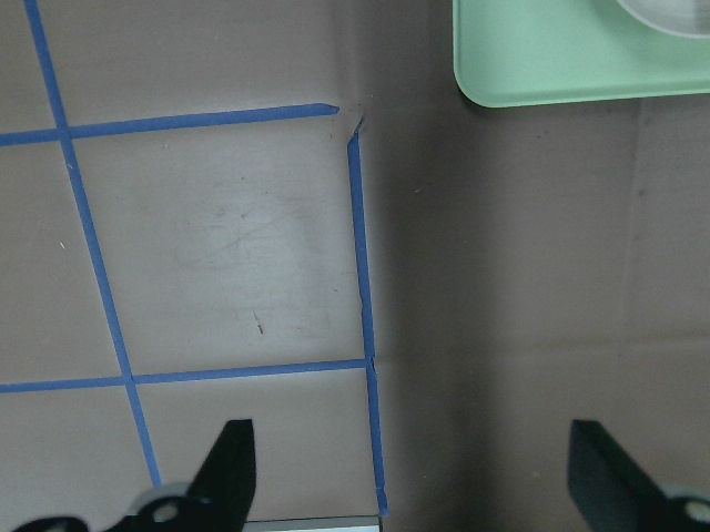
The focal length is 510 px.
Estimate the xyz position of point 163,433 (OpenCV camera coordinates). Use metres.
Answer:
(-0.203, 0.175, 0.530)

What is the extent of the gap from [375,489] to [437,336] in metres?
0.192

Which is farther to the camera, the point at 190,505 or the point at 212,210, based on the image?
the point at 212,210

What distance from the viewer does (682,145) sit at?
1.426 ft

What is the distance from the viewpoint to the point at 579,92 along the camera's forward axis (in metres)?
0.419

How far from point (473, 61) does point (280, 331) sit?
0.962 ft

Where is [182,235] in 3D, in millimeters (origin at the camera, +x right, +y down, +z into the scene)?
(-159, -27, 460)

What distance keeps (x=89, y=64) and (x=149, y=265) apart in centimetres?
17.4

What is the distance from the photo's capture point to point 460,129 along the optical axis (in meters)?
0.431

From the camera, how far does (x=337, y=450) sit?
53.6 centimetres

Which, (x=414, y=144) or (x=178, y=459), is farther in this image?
(x=178, y=459)

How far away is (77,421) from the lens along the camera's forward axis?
0.525m

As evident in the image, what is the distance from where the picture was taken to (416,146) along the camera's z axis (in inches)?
17.16

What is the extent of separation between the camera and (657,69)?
41.4cm

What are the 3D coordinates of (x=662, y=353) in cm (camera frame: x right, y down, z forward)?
(29.5, 8.6, 49.8)

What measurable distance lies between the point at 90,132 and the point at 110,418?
11.24 inches

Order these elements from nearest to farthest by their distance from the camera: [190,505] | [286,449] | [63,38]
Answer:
[190,505], [63,38], [286,449]

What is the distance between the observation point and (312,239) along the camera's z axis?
1.515 feet

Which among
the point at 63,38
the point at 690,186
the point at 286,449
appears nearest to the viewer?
the point at 63,38

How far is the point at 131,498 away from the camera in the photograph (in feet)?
1.830

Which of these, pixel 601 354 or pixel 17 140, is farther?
pixel 601 354

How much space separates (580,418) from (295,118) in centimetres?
40.6

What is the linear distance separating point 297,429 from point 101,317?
0.725 feet
